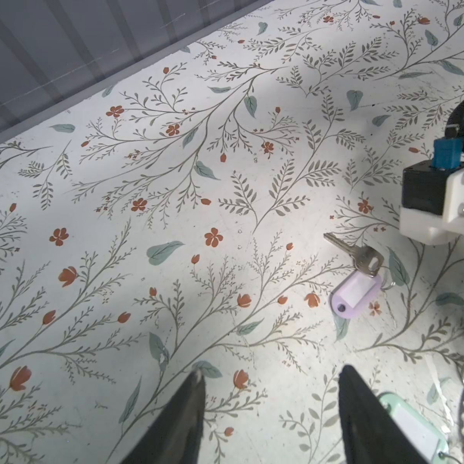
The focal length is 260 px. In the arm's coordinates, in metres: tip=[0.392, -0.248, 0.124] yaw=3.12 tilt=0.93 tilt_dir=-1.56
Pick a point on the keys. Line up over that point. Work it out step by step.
Keys: at (362, 257)
Where the gripper would land: (275, 377)
Offset right in the picture ≈ 0.075 m
Offset up in the picture ≈ 0.085 m
Picture right, in the arm's axes = (cos(yaw), sin(yaw)) = (cos(3.12), sin(3.12)) = (-1.000, 0.022)
Picture up, in the arm's axes = (-sin(yaw), cos(yaw)) = (-0.022, -1.000)
Move = offset right × picture right + offset up × picture up = 0.075 × (-1.000, 0.022) + 0.085 × (-0.022, -1.000) = (-0.077, -0.083) m
New position = tip + move = (0.392, -0.248) + (-0.077, -0.083) = (0.315, -0.331) m
Length of the move = √((-0.077)² + (-0.083)²) = 0.113 m
Lined up to begin with (within 0.02 m)? 0.113 ≥ 0.02, so no
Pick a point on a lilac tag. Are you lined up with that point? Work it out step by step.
Lilac tag: at (355, 295)
Where the gripper would land: (275, 377)
Offset right in the picture ≈ 0.065 m
Offset up in the picture ≈ 0.054 m
Picture right, in the arm's axes = (cos(yaw), sin(yaw)) = (cos(3.12), sin(3.12)) = (-1.000, 0.022)
Picture up, in the arm's axes = (-sin(yaw), cos(yaw)) = (-0.022, -1.000)
Move = offset right × picture right + offset up × picture up = 0.065 × (-1.000, 0.022) + 0.054 × (-0.022, -1.000) = (-0.066, -0.053) m
New position = tip + move = (0.392, -0.248) + (-0.066, -0.053) = (0.326, -0.301) m
Length of the move = √((-0.066)² + (-0.053)²) = 0.085 m
Lined up (within 0.02 m)? 0.085 ≥ 0.02, so no
